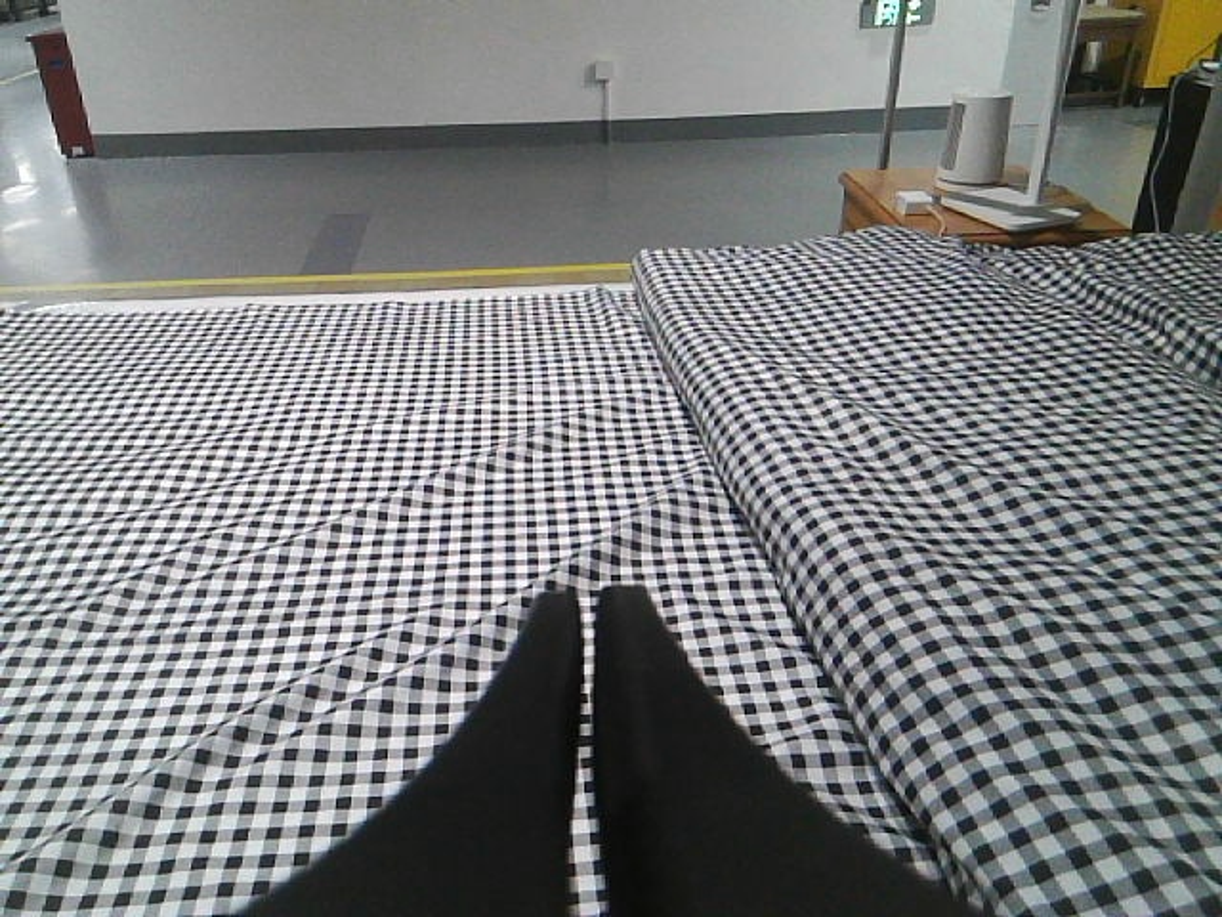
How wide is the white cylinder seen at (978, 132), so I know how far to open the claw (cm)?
11.3 cm
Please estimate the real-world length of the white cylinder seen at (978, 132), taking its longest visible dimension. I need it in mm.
178 mm
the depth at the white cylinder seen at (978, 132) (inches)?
74.7 in
